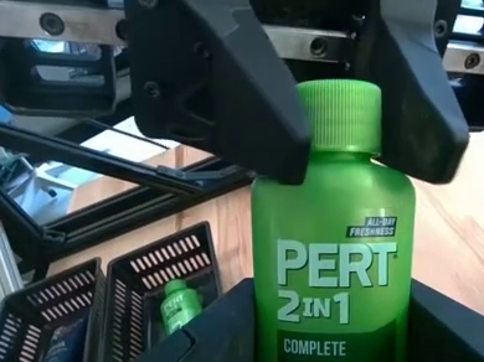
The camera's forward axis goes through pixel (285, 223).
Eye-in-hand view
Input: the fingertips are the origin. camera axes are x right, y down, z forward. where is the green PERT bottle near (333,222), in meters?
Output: [-0.002, -0.018, -0.027]
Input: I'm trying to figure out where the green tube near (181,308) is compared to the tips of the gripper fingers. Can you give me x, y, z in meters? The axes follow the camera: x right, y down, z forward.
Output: [-0.113, 0.061, 0.260]
